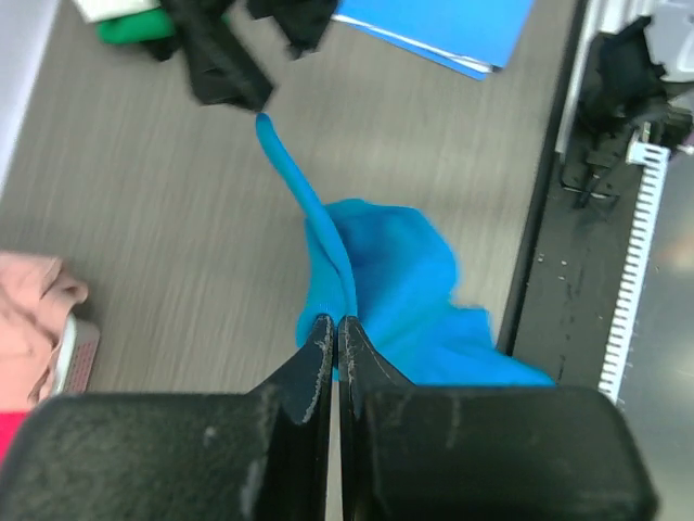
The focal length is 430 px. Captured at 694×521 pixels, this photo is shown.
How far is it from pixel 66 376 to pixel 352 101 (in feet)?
1.540

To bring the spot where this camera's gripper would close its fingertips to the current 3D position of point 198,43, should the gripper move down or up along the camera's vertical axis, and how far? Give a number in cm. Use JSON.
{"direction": "up", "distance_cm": 13.3}

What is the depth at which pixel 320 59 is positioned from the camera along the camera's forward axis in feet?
1.845

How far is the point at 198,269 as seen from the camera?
558mm

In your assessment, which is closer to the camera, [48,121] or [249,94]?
[249,94]

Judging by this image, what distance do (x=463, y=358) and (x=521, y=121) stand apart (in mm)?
304

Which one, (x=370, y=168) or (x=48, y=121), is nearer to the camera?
(x=370, y=168)

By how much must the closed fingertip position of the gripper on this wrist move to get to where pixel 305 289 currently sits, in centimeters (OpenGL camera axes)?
(-5.1, -1.5, -39.3)

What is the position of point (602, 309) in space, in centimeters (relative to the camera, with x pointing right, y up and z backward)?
(30.3, -5.6, -50.2)

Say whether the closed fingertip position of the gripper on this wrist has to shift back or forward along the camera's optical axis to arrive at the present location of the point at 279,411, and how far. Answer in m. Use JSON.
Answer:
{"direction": "back", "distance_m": 0.111}

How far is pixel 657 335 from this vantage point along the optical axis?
494 mm

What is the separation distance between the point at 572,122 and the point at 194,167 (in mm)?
485

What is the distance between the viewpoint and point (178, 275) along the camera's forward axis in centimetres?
56.0

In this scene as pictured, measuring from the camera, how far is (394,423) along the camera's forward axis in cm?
3.4

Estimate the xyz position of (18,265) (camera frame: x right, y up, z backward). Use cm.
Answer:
(-36.3, -0.3, -46.5)

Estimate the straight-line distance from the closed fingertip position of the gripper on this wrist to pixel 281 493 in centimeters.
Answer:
10.8

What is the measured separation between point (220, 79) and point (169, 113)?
14.54 inches

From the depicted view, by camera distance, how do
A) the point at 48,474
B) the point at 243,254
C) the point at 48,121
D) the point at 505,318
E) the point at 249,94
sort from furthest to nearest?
1. the point at 48,121
2. the point at 243,254
3. the point at 505,318
4. the point at 249,94
5. the point at 48,474

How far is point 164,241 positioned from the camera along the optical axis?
0.565m

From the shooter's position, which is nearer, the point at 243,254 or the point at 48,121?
the point at 243,254

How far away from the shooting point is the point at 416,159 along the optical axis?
54.1cm

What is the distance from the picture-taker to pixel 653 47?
0.377m

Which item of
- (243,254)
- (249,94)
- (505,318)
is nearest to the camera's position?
(249,94)

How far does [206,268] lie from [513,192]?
0.403m

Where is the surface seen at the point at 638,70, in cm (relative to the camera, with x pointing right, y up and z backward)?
(26.7, 17.7, -38.7)

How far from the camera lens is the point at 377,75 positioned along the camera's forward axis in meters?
0.553

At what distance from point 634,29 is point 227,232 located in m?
0.487
